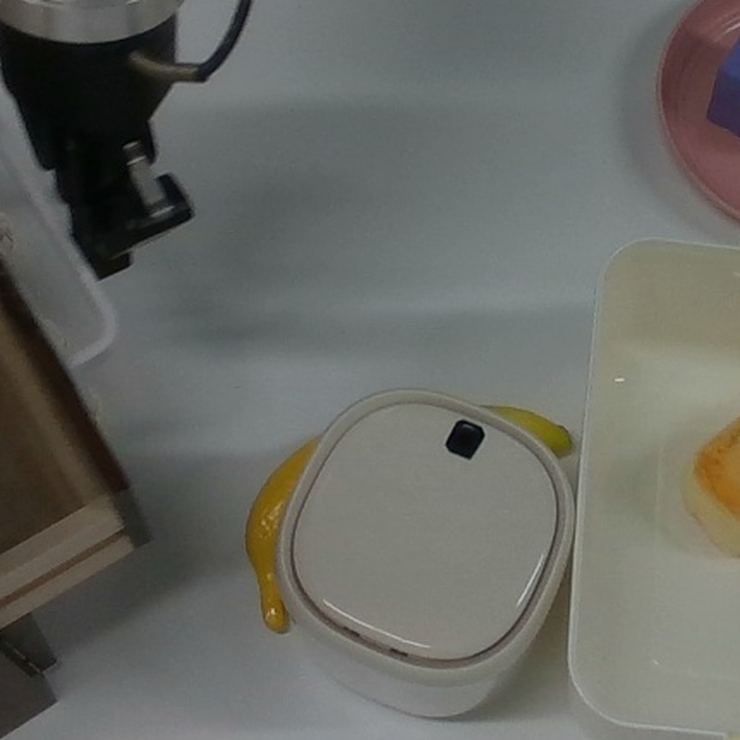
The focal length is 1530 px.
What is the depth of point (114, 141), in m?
0.65
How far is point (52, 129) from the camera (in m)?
0.69
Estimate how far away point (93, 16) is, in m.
0.58
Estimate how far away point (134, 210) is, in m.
0.66
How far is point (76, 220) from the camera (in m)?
0.75
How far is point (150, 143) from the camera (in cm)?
65.9
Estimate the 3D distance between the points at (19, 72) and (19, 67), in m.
0.003
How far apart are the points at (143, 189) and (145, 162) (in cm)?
1.2
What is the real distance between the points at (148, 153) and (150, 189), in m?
0.02
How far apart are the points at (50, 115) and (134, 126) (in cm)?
3.5
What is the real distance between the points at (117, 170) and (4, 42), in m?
0.07
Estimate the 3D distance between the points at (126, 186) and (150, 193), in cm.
4.5
